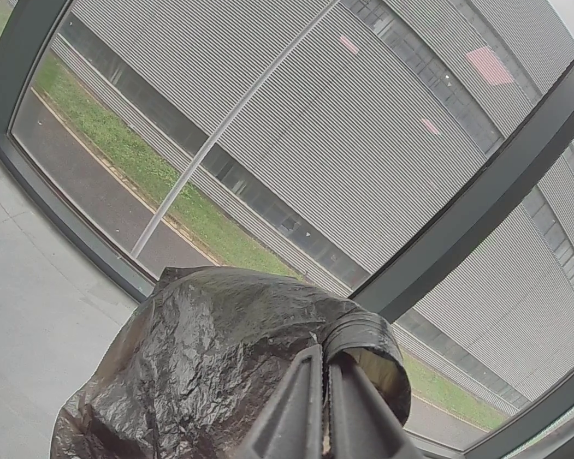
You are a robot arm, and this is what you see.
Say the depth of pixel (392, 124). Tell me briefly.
About 70.5 cm from the camera.
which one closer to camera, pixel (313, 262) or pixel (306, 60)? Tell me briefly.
Looks like pixel (306, 60).
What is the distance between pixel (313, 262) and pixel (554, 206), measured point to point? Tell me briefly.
It comes to 84.7 cm.
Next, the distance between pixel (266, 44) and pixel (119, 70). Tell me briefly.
47.7 cm or so.
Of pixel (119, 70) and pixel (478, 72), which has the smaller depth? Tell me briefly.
Closer: pixel (478, 72)
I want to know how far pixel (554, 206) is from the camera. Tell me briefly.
The camera is 69.9 cm from pixel (554, 206).
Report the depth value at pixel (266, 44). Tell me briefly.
Roughly 67.1 cm.
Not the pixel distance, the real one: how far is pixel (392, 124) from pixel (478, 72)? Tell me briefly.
30.6 cm or so.
